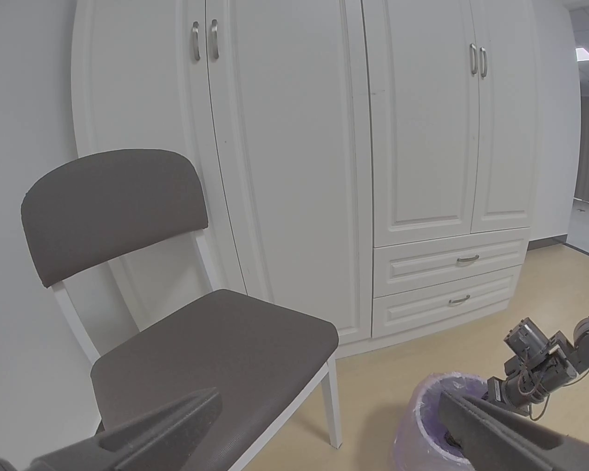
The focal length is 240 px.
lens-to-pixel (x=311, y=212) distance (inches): 26.0
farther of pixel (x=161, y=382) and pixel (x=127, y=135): pixel (x=127, y=135)
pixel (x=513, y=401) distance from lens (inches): 9.1
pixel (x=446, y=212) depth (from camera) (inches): 27.7
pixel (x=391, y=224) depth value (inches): 27.4
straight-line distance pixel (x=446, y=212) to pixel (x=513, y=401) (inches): 23.8
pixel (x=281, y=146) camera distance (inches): 23.8
